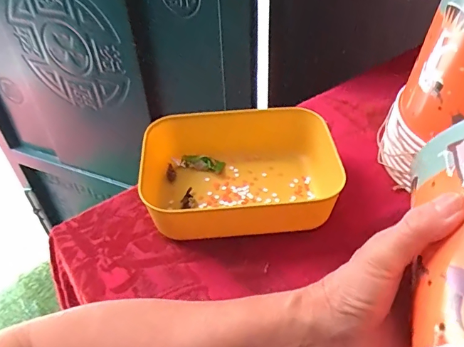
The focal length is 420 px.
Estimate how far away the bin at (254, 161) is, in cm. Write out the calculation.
Edge pixels: (137, 182), (344, 168)
True size ≈ 21.8 cm
Size in the image = √((344 − 137)² + (182 − 168)²) = 207 px
Depth = focal length × true size ÷ size in the image = 420 × 21.8 ÷ 207 = 44.2 cm
